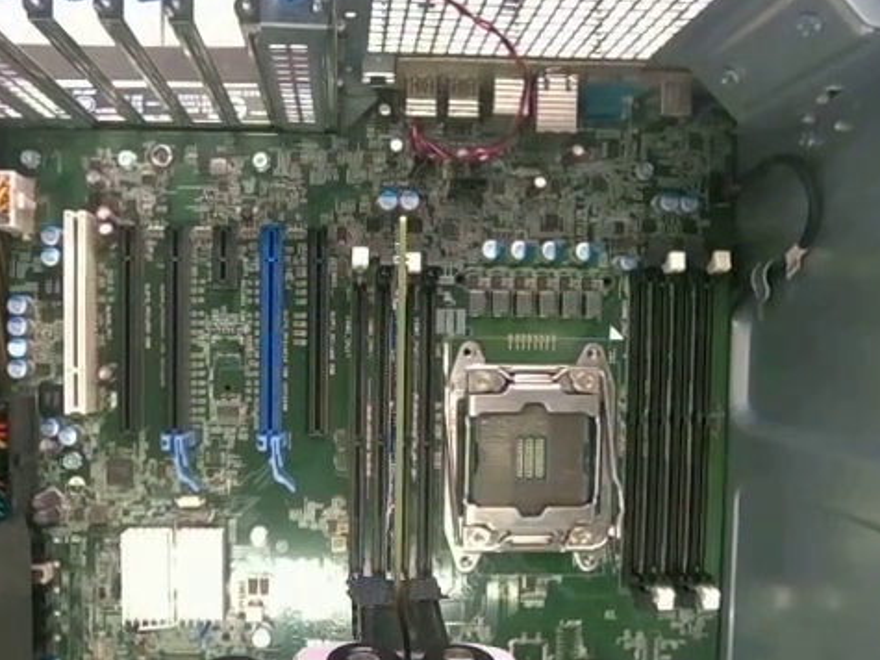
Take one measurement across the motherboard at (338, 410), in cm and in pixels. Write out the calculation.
Actual size ≈ 30.1 cm
Edge pixels: (43, 422), (722, 395)
Apparent size = √((722 - 43)² + (422 - 395)²) = 680 px
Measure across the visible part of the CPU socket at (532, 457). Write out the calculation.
Actual size ≈ 8.3 cm
Edge pixels: (532, 366), (532, 551)
Apparent size = 551 - 366 = 185 px
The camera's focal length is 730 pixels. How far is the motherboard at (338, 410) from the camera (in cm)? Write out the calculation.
Distance from the camera = focal length · actual size / apparent size = 730 · 30.1 / 680 = 32.3 cm
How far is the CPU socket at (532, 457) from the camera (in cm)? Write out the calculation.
Distance from the camera = focal length · actual size / apparent size = 730 · 8.3 / 185 = 32.8 cm
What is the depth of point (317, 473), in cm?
32.5
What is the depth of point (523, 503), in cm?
32.5
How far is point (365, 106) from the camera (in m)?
0.32
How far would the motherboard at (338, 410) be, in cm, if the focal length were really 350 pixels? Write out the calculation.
Distance from the camera = focal length · actual size / apparent size = 350 · 30.1 / 680 = 15.5 cm
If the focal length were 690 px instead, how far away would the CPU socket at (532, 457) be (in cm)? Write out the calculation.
Distance from the camera = focal length · actual size / apparent size = 690 · 8.3 / 185 = 31.0 cm
